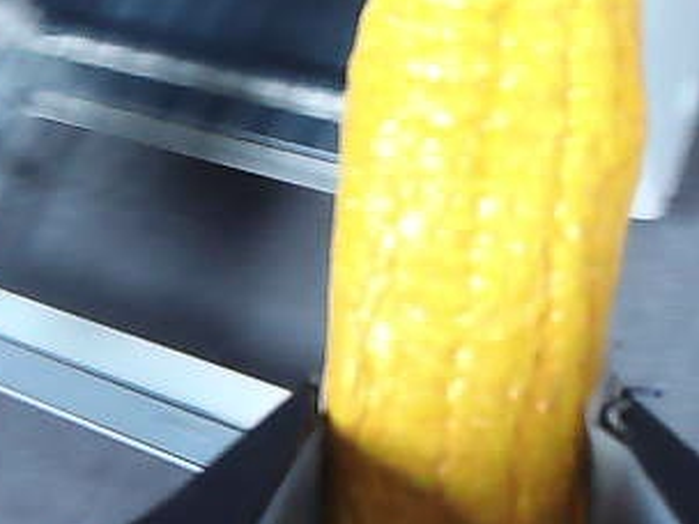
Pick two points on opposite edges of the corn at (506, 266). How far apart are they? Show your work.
Physical span ≈ 3.1 cm
Edges: (332, 251), (616, 276)
Span in the image = √((616 − 332)² + (276 − 251)²) = 285 px
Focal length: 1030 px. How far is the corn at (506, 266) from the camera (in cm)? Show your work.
Depth = focal length × physical span ÷ span in the image = 1030 × 3.1 ÷ 285 = 11.2 cm
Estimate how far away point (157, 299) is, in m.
0.50
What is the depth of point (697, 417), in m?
0.41
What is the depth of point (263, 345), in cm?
48.0
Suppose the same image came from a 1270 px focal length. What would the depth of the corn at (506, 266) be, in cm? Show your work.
Depth = focal length × physical span ÷ span in the image = 1270 × 3.1 ÷ 285 = 13.8 cm
